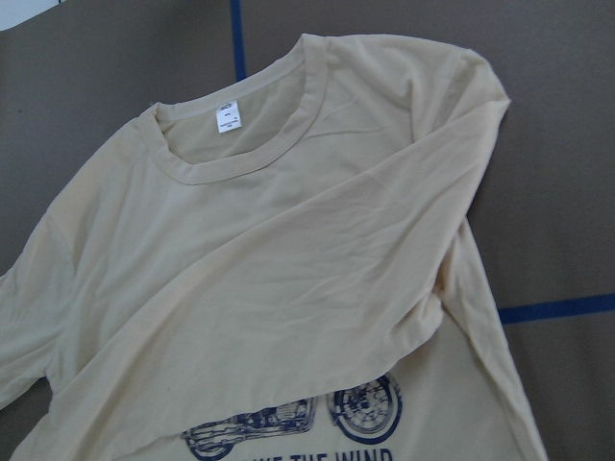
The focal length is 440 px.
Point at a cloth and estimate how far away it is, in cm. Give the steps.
Location: (212, 276)
Opposite edges: (272, 63), (272, 407)
Span in pixels = 407 - 63 = 344 px
True span: about 27.7 cm
Distance from the camera = focal length * true span / span in pixels = 440 * 27.7 / 344 = 35.4 cm
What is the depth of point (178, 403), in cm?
34.9
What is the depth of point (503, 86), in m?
0.31
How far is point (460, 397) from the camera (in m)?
0.28
